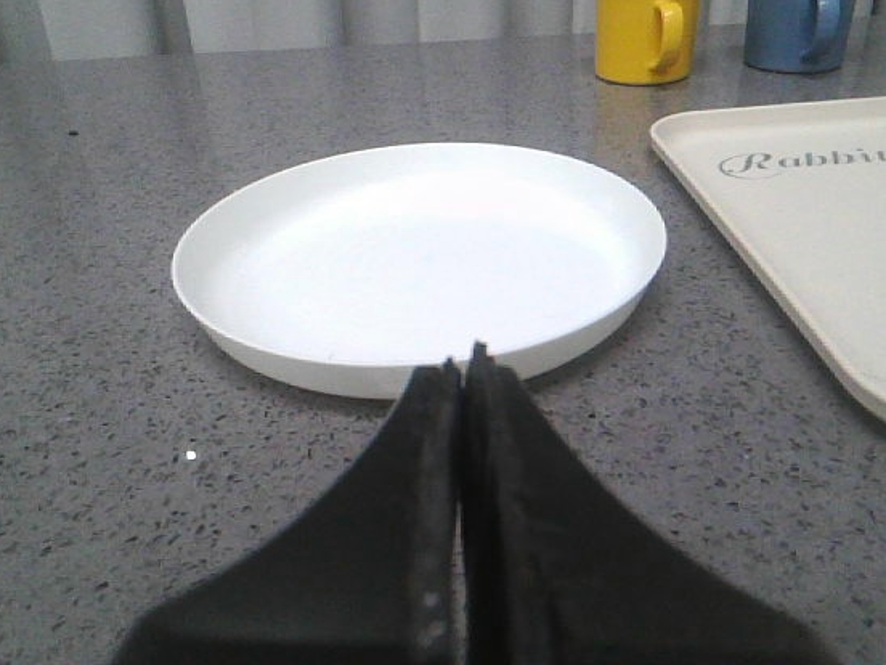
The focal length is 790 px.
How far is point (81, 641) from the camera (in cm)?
17.3
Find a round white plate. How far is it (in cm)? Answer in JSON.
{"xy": [416, 264], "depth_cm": 32.3}
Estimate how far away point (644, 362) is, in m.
0.256
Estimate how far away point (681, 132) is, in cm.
43.8
